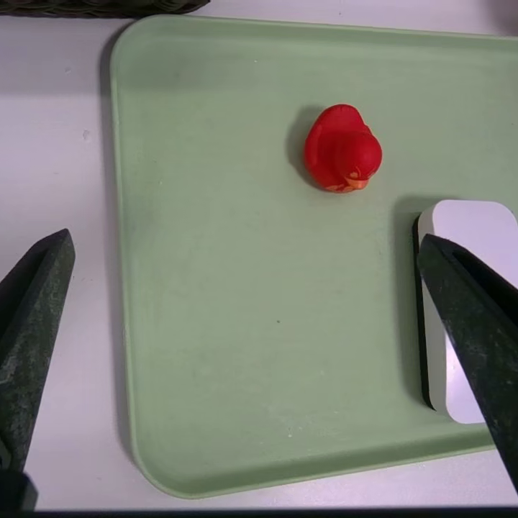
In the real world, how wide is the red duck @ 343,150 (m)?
In reality, the red duck @ 343,150 is 0.041 metres wide.

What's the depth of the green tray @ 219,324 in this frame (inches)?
Seen from the camera, the green tray @ 219,324 lies at a depth of 10.3 inches.

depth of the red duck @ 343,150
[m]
The distance from the camera to the red duck @ 343,150 is 0.254 metres.

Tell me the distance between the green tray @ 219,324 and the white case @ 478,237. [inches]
A straight line from the green tray @ 219,324 to the white case @ 478,237 would be 6.3 inches long.

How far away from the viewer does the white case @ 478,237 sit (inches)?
In this image, the depth of the white case @ 478,237 is roughly 10.7 inches.

